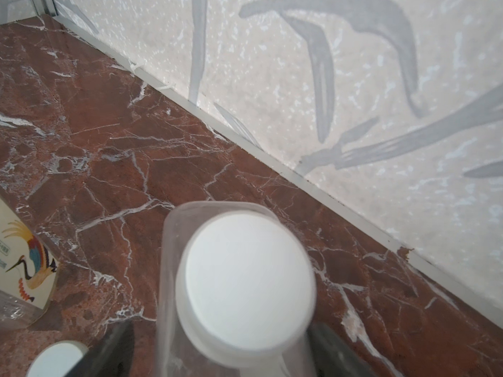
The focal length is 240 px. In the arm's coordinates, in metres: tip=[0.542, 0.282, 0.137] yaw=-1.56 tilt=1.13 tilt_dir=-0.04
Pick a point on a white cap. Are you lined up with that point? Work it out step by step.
White cap: at (244, 280)
Spot straight below the gripper: (219, 333)
Gap right in the picture ≈ 0.002 m
Gap up in the picture ≈ 0.005 m
Picture right, in the arm's axes = (cos(yaw), sin(yaw)) = (cos(-1.56), sin(-1.56)) = (0.011, -1.000)
Picture up, in the arm's axes = (-sin(yaw), cos(yaw)) = (1.000, 0.011)
Move = gap right × picture right + gap up × picture up = 0.002 × (0.011, -1.000) + 0.005 × (1.000, 0.011) = (0.005, -0.002) m
New position = tip + move = (0.542, 0.282) + (0.005, -0.002) = (0.547, 0.280) m
Distance to move = √(0.005² + (-0.002)²) = 0.005 m
Lined up (within 0.02 m)? 0.005 < 0.02, so yes
